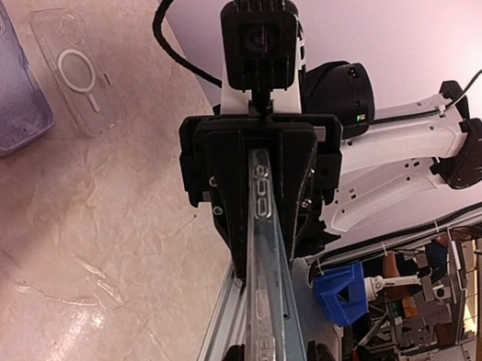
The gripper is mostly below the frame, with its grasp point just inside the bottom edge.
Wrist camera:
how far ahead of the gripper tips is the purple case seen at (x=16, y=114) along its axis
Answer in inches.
5.9 inches more.

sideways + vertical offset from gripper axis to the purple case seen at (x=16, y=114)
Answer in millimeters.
Go 212 millimeters left and 59 millimeters up.

